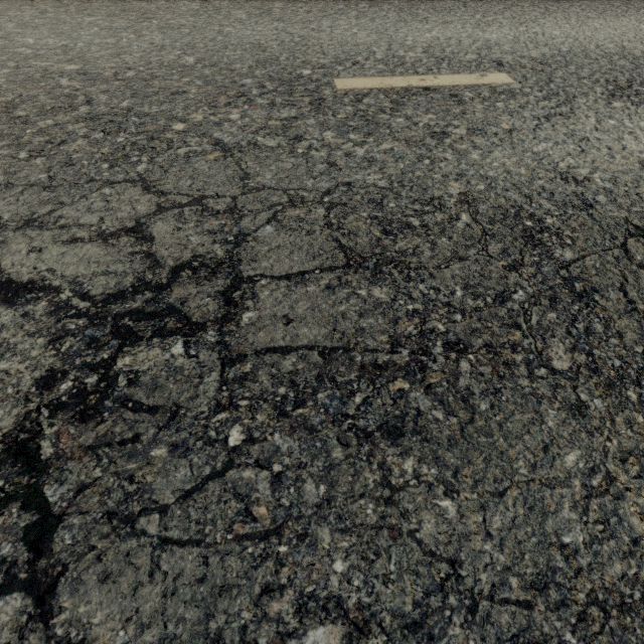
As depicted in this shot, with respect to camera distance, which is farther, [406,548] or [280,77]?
[280,77]

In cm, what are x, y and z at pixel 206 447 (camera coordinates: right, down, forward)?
(-41, 45, 116)

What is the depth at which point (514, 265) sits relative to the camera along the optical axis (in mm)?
1650

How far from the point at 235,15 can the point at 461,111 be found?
2604 mm

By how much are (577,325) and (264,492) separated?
1.54m

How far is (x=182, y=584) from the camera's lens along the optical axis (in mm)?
972

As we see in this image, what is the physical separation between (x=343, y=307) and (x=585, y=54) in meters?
3.79

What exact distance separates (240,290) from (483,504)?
50.2 inches

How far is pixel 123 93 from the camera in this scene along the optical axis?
2.31m

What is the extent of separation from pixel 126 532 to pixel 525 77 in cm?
398

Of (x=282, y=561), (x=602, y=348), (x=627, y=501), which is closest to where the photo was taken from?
(x=282, y=561)

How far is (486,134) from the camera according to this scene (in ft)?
7.36

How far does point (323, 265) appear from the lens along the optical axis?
5.21 feet

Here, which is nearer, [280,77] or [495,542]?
[495,542]

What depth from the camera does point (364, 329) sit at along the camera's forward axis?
1.42 metres

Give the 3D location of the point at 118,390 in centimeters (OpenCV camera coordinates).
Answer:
(-78, 27, 124)

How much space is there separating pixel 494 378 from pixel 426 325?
1.15 feet

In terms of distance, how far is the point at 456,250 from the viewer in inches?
66.2

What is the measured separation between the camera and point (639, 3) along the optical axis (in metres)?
4.13

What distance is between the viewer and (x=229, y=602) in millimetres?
958

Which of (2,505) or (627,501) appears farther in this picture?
(627,501)

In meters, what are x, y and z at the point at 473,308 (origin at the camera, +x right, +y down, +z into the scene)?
(0.71, -0.06, 1.51)

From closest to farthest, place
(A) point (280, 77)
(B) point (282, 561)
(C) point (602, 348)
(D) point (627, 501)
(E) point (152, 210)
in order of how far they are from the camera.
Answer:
1. (B) point (282, 561)
2. (D) point (627, 501)
3. (C) point (602, 348)
4. (E) point (152, 210)
5. (A) point (280, 77)
